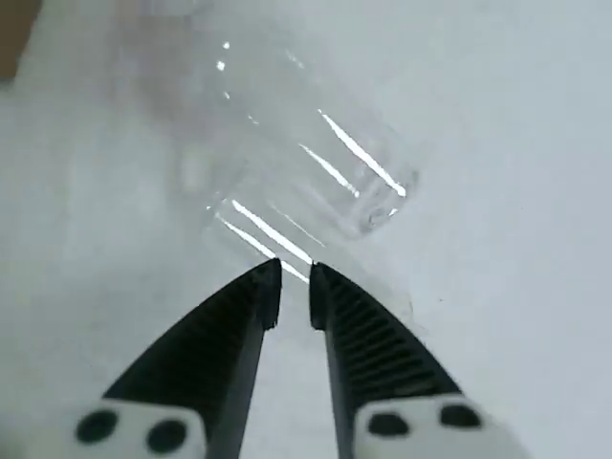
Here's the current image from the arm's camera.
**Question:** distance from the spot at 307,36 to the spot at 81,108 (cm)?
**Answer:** approximately 9.6 cm

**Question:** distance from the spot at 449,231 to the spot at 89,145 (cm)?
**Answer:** approximately 16.1 cm

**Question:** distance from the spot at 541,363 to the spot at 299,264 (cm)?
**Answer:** approximately 13.5 cm

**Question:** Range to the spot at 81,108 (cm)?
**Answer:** approximately 17.4 cm

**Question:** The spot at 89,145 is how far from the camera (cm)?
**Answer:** approximately 17.7 cm

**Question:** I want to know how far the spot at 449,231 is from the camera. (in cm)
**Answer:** approximately 20.2 cm

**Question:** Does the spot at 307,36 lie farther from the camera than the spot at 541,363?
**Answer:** no

